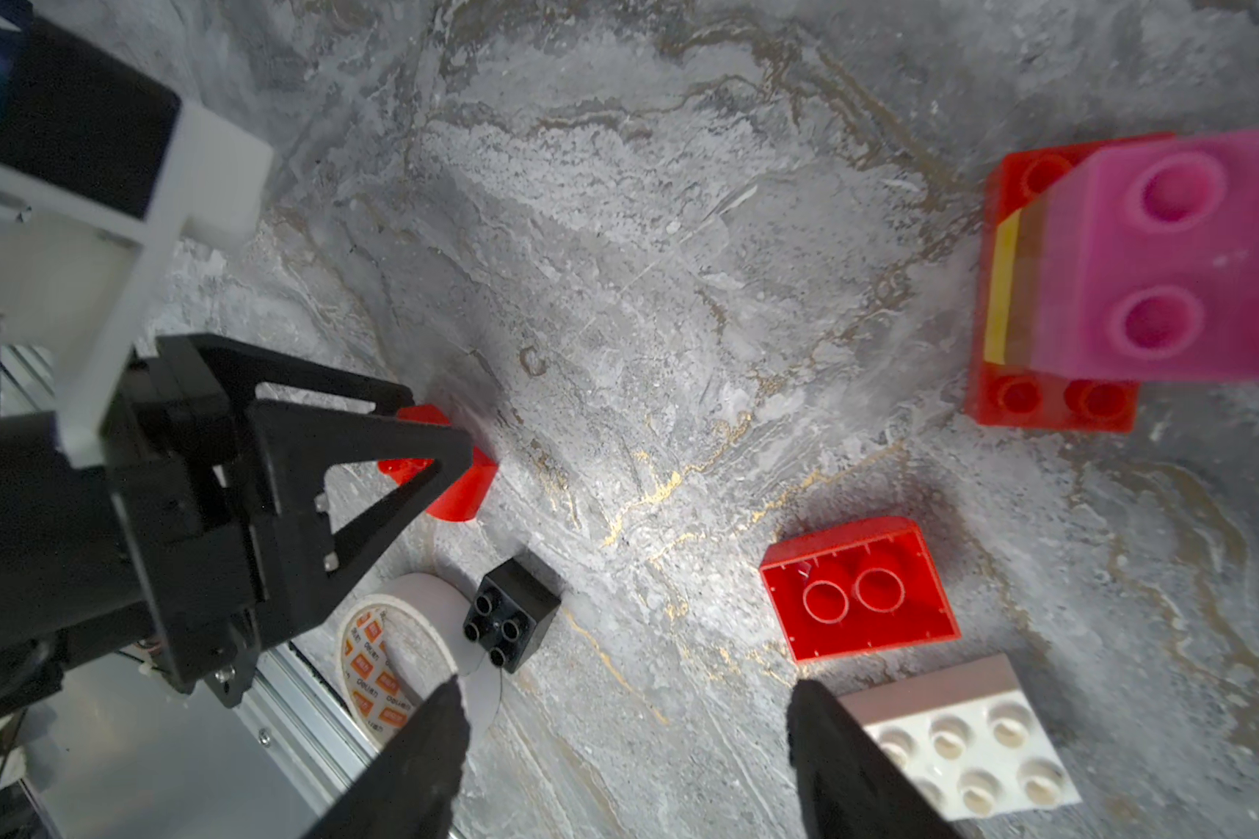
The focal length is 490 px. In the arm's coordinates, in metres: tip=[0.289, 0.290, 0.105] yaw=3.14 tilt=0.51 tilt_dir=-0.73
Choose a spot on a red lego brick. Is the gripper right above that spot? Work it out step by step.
Red lego brick: at (852, 582)
Where the gripper would land: (736, 543)
Error right in the image: about 0.040 m
Error up in the image: about 0.000 m
Image right, in the arm's axes = (cos(yaw), sin(yaw)) = (cos(3.14), sin(3.14)) = (-1.000, 0.002)
Image up, in the arm's axes = (-sin(yaw), cos(yaw)) = (-0.002, -1.000)
Move = error right * image right + error up * image up = 0.040 * (-1.000, 0.002) + 0.000 * (-0.002, -1.000) = (-0.040, 0.000) m
Target = tip + move = (0.289, 0.290) + (-0.040, 0.000) = (0.249, 0.290) m
Length of the move = sqrt((-0.040)^2 + 0.000^2) = 0.040 m
Lined up (within 0.02 m)? 0.040 >= 0.02, so no
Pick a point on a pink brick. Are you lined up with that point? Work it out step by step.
Pink brick: at (1199, 249)
Where the gripper would land: (736, 543)
Error right in the image: about 0.078 m
Error up in the image: about 0.077 m
Image right, in the arm's axes = (cos(yaw), sin(yaw)) = (cos(3.14), sin(3.14)) = (-1.000, 0.002)
Image up, in the arm's axes = (-sin(yaw), cos(yaw)) = (-0.002, -1.000)
Move = error right * image right + error up * image up = 0.078 * (-1.000, 0.002) + 0.077 * (-0.002, -1.000) = (-0.078, -0.077) m
Target = tip + move = (0.289, 0.290) + (-0.078, -0.077) = (0.211, 0.213) m
Length of the move = sqrt((-0.078)^2 + (-0.077)^2) = 0.110 m
Lined up (within 0.02 m)? 0.110 >= 0.02, so no
